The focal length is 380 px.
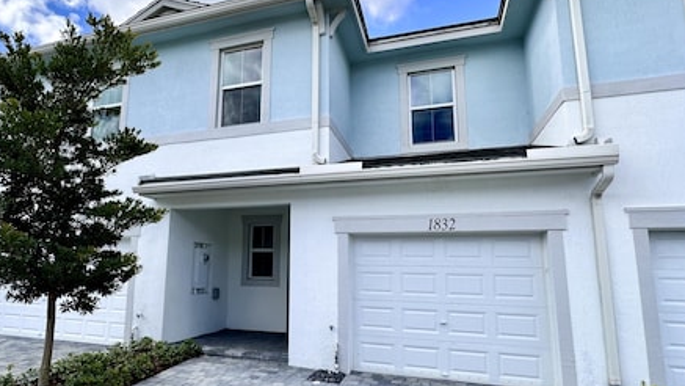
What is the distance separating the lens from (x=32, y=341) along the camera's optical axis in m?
6.87

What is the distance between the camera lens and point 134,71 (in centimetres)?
455

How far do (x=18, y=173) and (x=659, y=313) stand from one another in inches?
318

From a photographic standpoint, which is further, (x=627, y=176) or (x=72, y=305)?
(x=627, y=176)

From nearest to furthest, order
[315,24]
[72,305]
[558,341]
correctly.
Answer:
[72,305], [558,341], [315,24]

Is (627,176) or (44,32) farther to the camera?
(44,32)

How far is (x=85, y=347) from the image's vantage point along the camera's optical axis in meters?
6.53

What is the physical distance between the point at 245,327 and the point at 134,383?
12.1 ft

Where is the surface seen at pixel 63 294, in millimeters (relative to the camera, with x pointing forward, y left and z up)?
(4149, 3511, -1271)

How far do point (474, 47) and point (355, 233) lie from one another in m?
4.86

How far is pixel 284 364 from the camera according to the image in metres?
5.99

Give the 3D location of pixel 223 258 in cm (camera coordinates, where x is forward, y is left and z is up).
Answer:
(844, 286, -154)

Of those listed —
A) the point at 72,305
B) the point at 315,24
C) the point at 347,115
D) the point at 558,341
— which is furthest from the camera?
the point at 347,115

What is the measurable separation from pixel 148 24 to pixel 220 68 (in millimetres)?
1674

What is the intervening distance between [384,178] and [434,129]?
291 cm

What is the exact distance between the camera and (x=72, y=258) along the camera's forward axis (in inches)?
154

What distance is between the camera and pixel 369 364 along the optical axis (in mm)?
5905

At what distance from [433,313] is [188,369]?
3.89m

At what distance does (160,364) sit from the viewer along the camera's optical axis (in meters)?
5.43

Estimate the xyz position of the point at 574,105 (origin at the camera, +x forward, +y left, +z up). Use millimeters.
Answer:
(5997, -3171, 1204)

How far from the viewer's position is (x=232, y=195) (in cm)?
650

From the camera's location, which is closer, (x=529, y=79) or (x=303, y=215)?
(x=303, y=215)

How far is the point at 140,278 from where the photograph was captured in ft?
21.6
